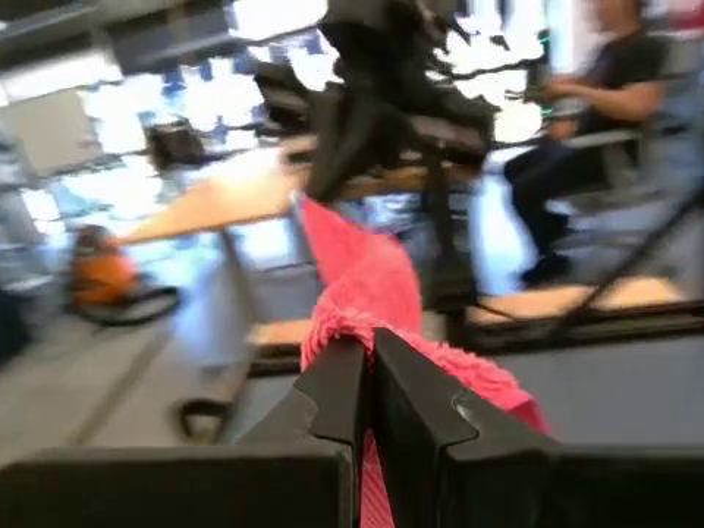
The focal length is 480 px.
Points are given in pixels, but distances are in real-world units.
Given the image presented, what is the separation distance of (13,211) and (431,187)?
361.3 cm

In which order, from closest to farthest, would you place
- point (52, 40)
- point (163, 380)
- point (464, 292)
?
point (464, 292), point (163, 380), point (52, 40)

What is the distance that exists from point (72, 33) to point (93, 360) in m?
2.489

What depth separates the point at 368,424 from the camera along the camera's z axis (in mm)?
93

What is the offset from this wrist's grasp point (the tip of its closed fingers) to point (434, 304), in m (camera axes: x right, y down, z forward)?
(0.120, 0.041, 0.610)

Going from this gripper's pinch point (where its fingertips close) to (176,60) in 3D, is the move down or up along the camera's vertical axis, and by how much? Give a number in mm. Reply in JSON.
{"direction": "up", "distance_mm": 1547}

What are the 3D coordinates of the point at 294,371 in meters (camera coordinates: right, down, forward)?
(-0.099, 0.181, 0.793)

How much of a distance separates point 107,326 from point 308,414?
10.240 feet

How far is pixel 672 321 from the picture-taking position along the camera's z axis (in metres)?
0.721

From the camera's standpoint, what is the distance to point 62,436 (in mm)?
1915

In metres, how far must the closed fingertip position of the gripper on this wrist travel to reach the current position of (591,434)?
0.576

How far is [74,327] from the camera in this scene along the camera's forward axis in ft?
9.451

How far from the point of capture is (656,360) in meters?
0.668

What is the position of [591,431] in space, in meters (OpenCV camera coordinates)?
(0.286, 0.201, 0.582)

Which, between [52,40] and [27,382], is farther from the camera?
[52,40]

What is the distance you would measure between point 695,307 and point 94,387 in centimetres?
235.8

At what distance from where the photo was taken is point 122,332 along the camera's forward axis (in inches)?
105.85

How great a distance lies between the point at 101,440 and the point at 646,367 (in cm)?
194.5

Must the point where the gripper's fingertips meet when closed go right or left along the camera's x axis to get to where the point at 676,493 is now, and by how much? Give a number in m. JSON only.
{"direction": "right", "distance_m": 0.022}

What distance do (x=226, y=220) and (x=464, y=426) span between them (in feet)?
5.854

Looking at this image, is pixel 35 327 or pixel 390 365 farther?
pixel 35 327

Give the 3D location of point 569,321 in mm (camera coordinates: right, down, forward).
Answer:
(334, 89, 751)

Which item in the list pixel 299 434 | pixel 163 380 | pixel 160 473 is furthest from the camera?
pixel 163 380

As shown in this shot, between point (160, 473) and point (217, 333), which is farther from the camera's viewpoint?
point (217, 333)

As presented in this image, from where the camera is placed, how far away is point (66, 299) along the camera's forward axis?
2.863 meters

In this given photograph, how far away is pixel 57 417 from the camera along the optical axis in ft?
6.686

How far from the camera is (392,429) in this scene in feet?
0.268
